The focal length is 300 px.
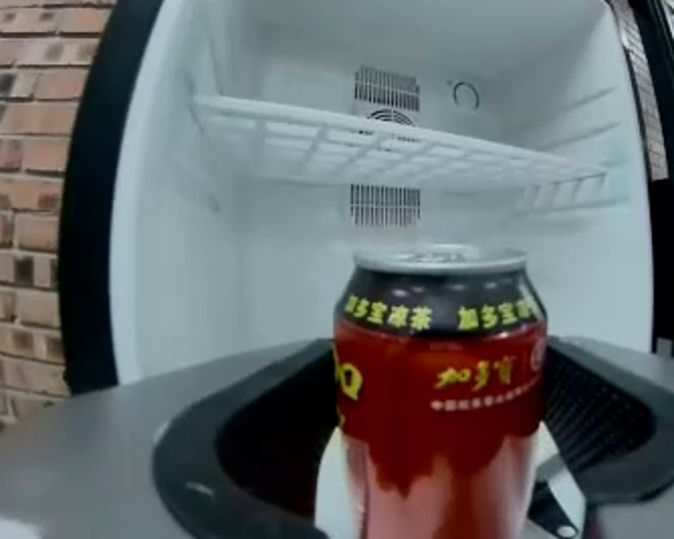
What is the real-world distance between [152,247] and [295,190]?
0.685 ft

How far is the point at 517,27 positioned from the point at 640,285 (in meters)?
0.317

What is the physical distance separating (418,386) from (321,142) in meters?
0.154

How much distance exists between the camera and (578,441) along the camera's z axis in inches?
3.15

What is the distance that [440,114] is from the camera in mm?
344

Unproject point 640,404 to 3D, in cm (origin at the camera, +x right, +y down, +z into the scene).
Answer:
(6.9, 3.9, 5.1)

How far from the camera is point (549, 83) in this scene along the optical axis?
0.260 metres

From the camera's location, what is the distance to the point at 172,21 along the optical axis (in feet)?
0.310

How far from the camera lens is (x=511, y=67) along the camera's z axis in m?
0.301

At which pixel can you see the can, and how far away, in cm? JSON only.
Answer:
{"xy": [440, 420], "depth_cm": 8.6}

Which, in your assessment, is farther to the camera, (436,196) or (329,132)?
(436,196)

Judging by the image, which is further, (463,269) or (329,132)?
(329,132)

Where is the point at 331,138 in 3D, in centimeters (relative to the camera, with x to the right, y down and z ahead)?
(-0.6, -7.8, 17.6)

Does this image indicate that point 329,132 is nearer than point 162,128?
No

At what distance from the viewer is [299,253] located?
323 millimetres

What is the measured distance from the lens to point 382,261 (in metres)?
0.092

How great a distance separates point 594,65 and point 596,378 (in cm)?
34.1

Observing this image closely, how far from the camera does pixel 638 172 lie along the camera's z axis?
0.186 m
